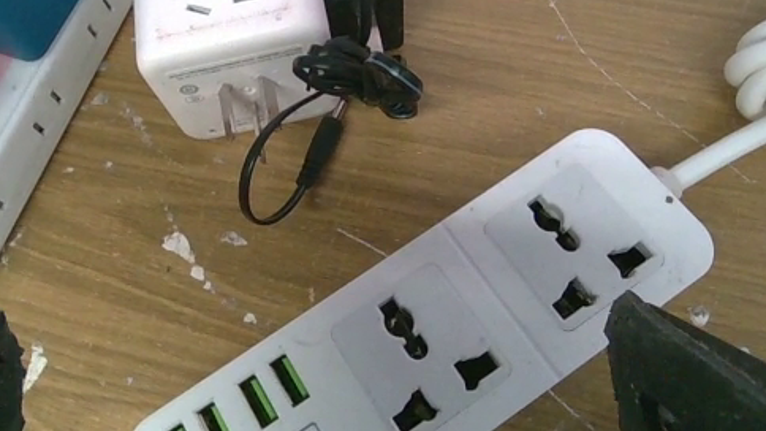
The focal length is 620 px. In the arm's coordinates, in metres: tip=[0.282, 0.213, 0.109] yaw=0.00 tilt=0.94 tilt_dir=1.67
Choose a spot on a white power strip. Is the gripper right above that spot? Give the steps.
White power strip: pixel (361, 398)
Spot straight below the gripper: (352, 386)
Offset right in the picture: about 0.002 m
Offset up in the picture: about -0.003 m
Picture right, in the arm's axes = (cos(yaw), sin(yaw)) = (cos(0.00), sin(0.00)) = (1.000, 0.000)
Picture up, in the arm's axes = (-sin(yaw), cos(yaw)) = (0.000, 1.000)
Move = offset right * picture right + offset up * picture up = 0.002 * (1.000, 0.000) + (-0.003) * (0.000, 1.000) = (0.002, -0.003) m
Goal = tip + move = (0.282, 0.213) + (0.002, -0.003) = (0.284, 0.210) m
Distance to move = sqrt(0.002^2 + (-0.003)^2) = 0.004 m
Lined up (within 0.02 m)? 0.004 < 0.02, so yes
